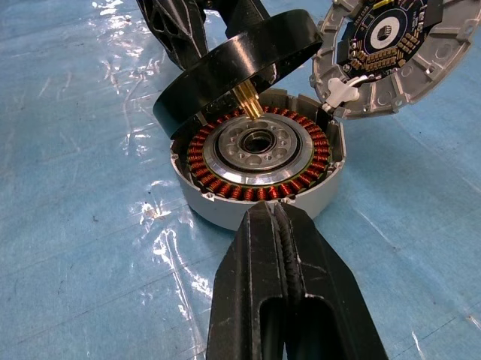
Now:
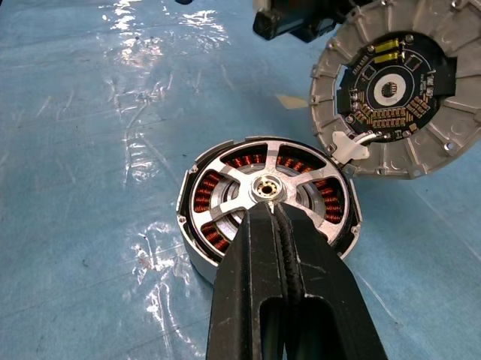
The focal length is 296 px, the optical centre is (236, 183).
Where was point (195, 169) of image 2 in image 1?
moved
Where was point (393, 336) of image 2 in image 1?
[391, 258]
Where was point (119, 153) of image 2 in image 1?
[119, 123]
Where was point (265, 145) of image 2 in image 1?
moved
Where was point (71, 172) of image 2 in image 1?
[75, 143]
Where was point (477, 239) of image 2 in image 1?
[471, 171]
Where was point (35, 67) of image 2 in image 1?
[32, 55]
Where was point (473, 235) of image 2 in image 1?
[467, 168]
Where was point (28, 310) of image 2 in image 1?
[47, 261]
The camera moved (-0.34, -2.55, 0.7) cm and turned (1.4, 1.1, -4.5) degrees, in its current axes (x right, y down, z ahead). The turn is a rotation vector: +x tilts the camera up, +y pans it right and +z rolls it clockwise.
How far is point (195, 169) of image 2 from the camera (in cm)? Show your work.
Match in image 1: it moved, so can't triangulate
Depth by eye ≈ 15.3 cm
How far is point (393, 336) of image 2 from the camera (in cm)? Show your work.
Match in image 1: (391, 258)
Lens distortion: small
Without the rotation = (391, 258) rotated by (-1.4, -1.1, 4.5) degrees = (378, 277)
Disparity in y = 277 − 336 = -59 px
Pixels from centre = 277 − 183 = 94 px
Depth = (focal length × move down − pixels from centre × move ahead) ÷ disparity = (296 × (-2.55) − 94 × 0.7) ÷ (-59) = (-754.8 − 65.8) ÷ (-59) = -820.6 ÷ (-59) = 13.9 cm
